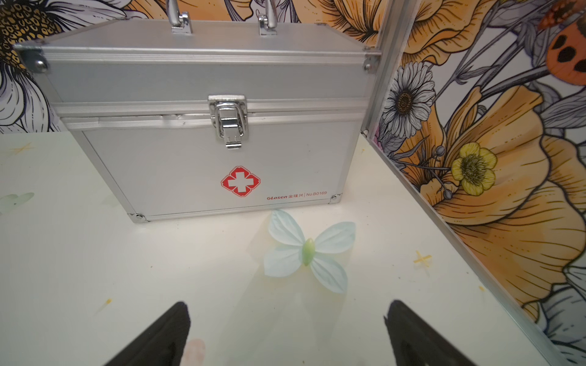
**Would point (283, 68) be more than 7 centimetres from the camera in this shot?
(A) No (B) Yes**
(B)

**Which sits closer to the camera, point (47, 163) or point (97, 47), in this frame?
(A) point (97, 47) (B) point (47, 163)**
(A)

**Need to know the nearer one: point (332, 179) or point (364, 200).
(A) point (332, 179) (B) point (364, 200)**
(A)

**what is distance between point (47, 163) and point (96, 304)
(A) 27 centimetres (B) 18 centimetres (C) 12 centimetres**
(A)

**How far from the camera would you say point (276, 101) is?
(A) 9 centimetres (B) 17 centimetres (C) 5 centimetres**
(B)

**Depth reading at point (96, 304)?
(A) 18 centimetres (B) 35 centimetres**
(A)

